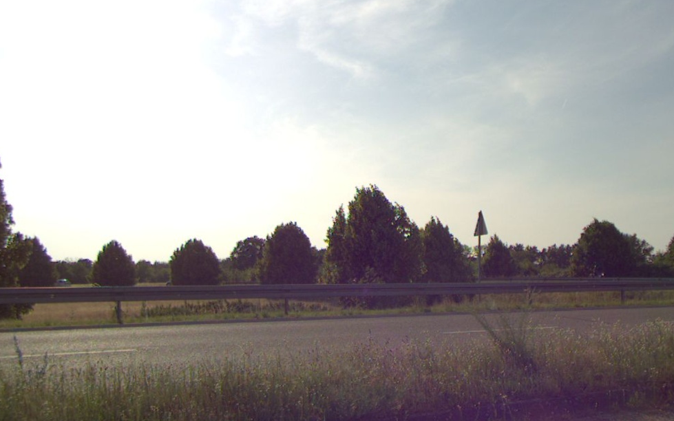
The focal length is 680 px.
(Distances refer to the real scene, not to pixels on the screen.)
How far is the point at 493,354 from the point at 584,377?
96 centimetres

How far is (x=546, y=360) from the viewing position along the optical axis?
713cm

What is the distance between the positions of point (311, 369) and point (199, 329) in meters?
6.47

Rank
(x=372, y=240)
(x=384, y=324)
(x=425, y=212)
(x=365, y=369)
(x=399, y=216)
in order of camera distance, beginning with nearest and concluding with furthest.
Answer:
(x=365, y=369), (x=384, y=324), (x=372, y=240), (x=399, y=216), (x=425, y=212)

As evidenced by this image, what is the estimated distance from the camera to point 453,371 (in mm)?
6476

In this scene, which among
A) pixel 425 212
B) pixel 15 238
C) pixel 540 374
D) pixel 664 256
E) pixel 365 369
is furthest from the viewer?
pixel 664 256

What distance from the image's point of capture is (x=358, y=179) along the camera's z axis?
98.5ft

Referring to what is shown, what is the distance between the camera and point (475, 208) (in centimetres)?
2069

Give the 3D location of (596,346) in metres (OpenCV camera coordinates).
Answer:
(2.94, 1.48, 7.53)

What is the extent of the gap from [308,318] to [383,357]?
7.42 metres

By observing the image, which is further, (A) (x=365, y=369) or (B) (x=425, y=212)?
(B) (x=425, y=212)

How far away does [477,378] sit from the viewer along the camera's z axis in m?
6.52

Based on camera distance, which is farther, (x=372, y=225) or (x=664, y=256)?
(x=664, y=256)

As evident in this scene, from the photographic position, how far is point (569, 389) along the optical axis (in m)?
6.56

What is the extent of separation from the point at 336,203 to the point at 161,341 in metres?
20.3

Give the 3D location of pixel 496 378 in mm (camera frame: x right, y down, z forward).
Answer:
(1580, 1591, 6594)

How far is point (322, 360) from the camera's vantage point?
20.6 feet

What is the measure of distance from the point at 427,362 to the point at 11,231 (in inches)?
607

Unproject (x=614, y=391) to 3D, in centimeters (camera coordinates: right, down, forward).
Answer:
(283, 177, 676)

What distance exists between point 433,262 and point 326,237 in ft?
39.7

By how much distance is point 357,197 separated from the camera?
95.7 feet

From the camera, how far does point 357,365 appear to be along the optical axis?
6305 mm
